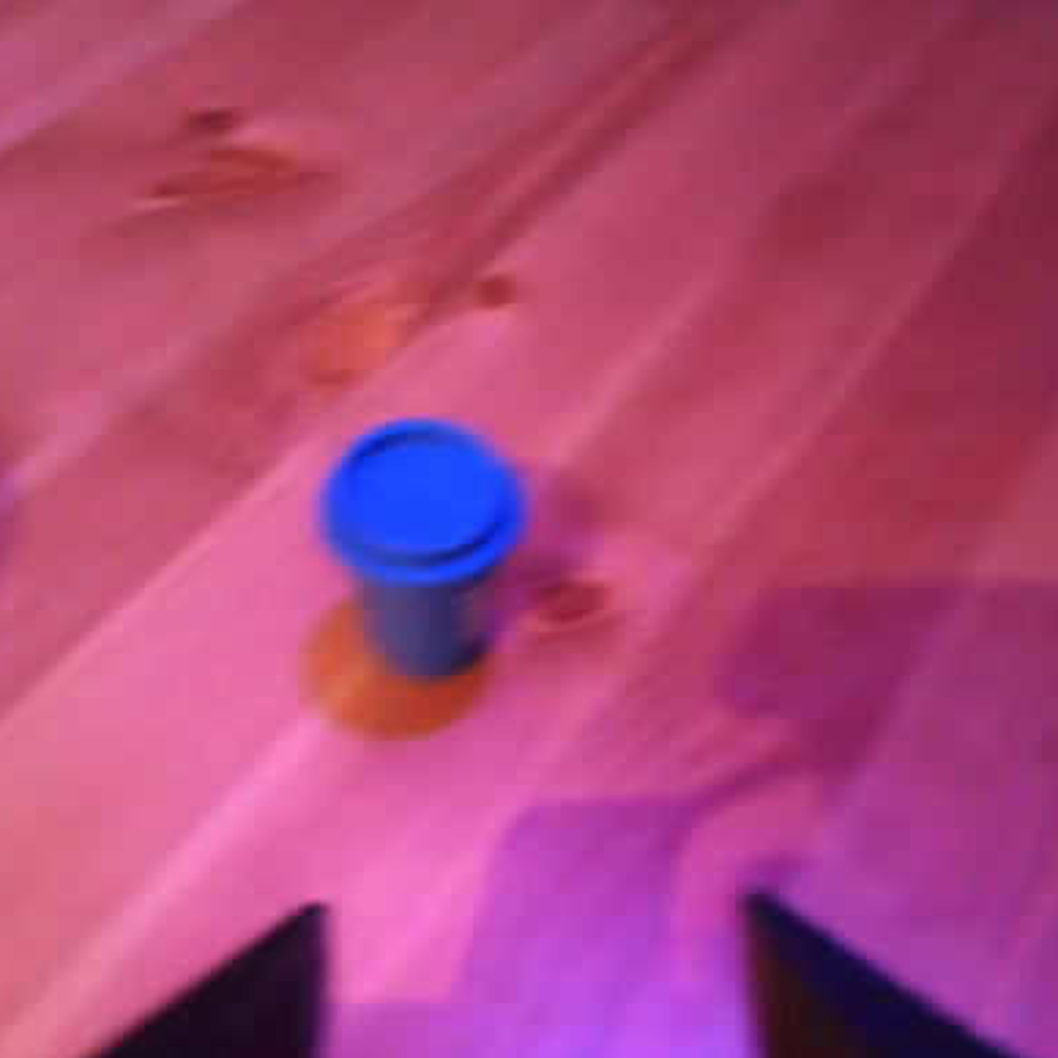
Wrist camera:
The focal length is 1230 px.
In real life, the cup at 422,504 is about 2 in long.
